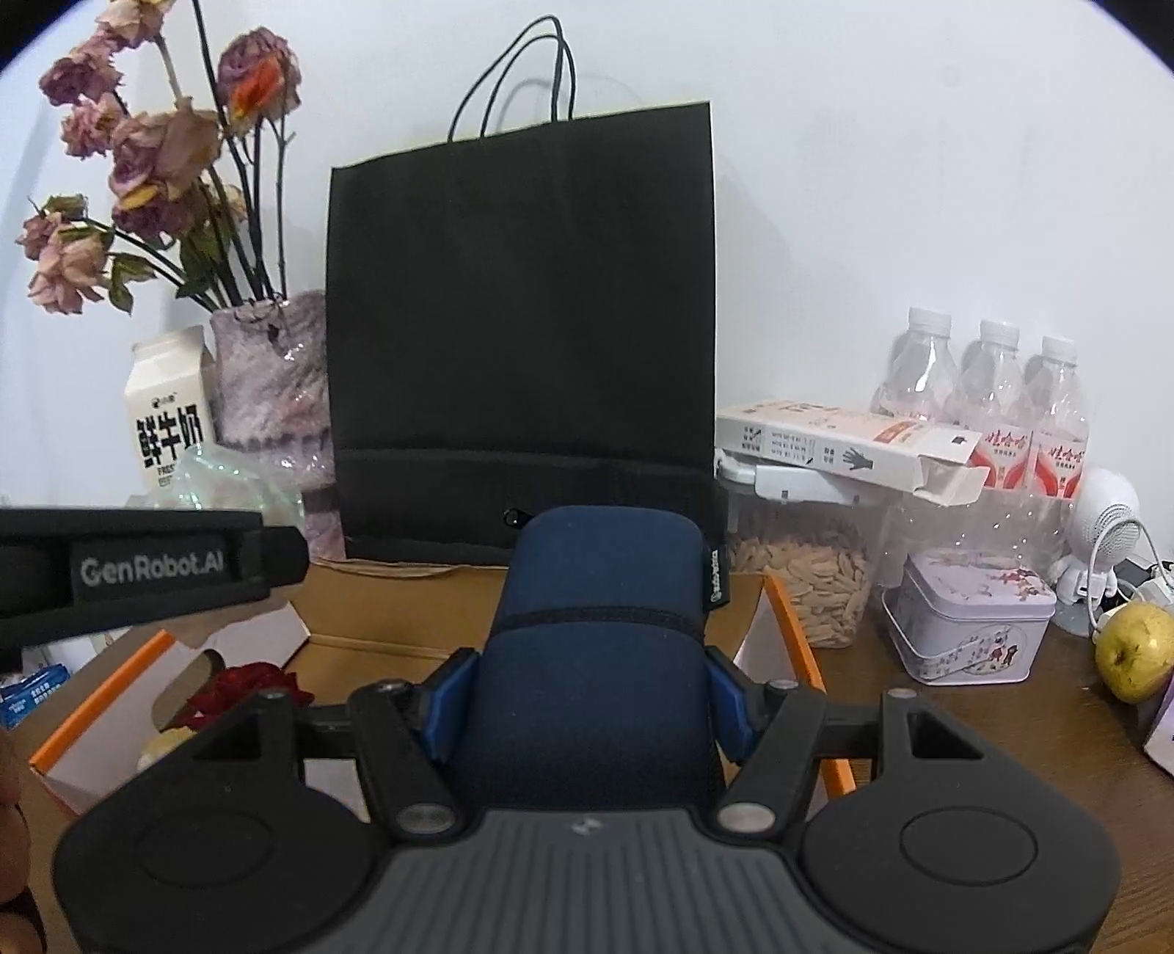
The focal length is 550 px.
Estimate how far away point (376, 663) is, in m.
0.33
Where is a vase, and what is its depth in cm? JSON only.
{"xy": [271, 412], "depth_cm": 32.6}
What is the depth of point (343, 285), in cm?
29.8
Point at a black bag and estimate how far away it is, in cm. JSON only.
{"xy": [519, 289], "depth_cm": 27.7}
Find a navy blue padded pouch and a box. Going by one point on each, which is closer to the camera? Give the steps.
Navy blue padded pouch: at (588, 707), depth: about 10.7 cm
Box: at (968, 614), depth: about 26.2 cm
Comparison: 10.7 < 26.2
Answer: navy blue padded pouch
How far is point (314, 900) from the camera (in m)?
0.04
